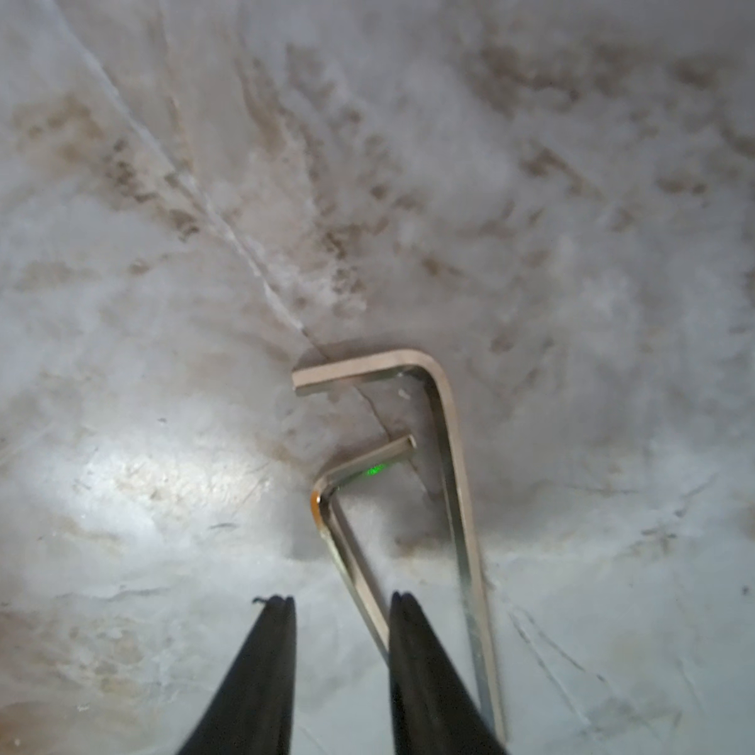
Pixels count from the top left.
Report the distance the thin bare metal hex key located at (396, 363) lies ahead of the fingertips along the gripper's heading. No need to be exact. About 2 cm
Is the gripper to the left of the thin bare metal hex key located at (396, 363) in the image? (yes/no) Yes
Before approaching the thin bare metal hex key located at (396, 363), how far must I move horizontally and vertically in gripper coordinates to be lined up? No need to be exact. 1 cm right, then 5 cm up
